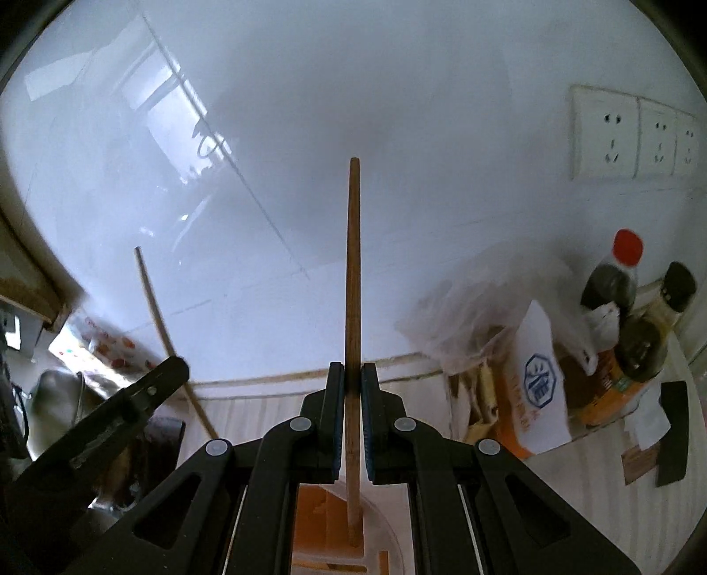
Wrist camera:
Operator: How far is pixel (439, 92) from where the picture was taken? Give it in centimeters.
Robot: 13.0
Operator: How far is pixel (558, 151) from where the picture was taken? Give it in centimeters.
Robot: 14.3
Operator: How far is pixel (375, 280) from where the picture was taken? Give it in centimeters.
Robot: 26.1
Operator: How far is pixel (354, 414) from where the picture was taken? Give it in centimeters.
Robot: 11.3
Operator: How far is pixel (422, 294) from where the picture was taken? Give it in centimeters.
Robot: 27.4
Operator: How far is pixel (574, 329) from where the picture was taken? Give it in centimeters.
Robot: 18.8
